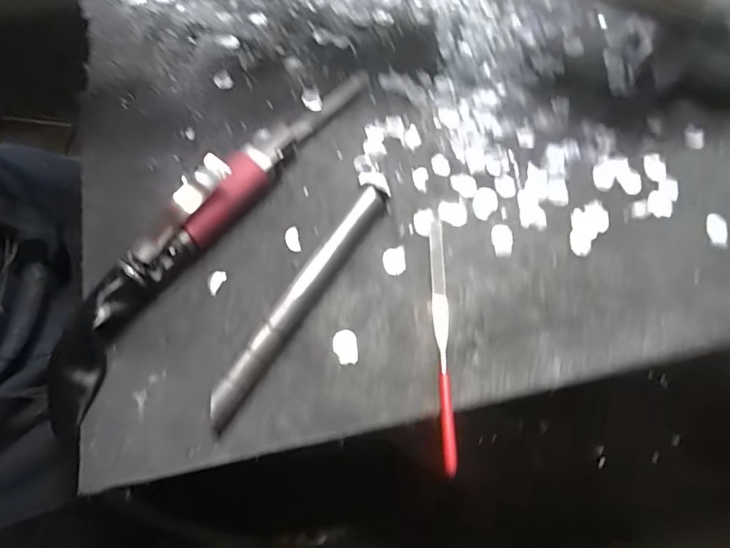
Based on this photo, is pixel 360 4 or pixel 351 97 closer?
pixel 351 97

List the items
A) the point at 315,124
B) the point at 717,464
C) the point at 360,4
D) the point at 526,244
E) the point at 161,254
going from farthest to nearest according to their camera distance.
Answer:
the point at 717,464 > the point at 360,4 > the point at 315,124 > the point at 526,244 > the point at 161,254

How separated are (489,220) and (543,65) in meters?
0.183

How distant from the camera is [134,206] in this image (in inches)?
15.07

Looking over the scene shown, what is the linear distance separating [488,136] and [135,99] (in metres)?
0.303

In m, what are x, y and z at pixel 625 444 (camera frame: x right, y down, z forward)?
(0.557, 0.364, 1.082)

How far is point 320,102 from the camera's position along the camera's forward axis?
1.421 ft

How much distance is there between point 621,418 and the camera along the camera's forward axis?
1096 millimetres

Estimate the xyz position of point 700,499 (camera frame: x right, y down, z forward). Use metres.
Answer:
(0.651, 0.437, 0.981)

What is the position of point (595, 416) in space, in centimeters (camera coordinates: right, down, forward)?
(48.8, 30.1, 107.3)

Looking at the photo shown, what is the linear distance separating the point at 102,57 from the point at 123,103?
6.0cm

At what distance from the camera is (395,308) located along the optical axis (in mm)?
347

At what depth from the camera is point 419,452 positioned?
1.083 meters

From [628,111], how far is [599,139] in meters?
0.041

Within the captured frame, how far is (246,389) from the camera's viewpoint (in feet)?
1.033

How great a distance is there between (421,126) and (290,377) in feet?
0.766

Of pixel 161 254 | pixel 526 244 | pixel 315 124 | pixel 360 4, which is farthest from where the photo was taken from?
pixel 360 4

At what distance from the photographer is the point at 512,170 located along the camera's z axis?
40.1 cm

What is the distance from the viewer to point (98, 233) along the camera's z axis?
0.375m

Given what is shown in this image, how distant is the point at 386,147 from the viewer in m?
0.412

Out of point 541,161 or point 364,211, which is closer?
point 364,211

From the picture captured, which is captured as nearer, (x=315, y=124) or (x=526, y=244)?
(x=526, y=244)

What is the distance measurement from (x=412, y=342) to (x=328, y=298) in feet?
0.214
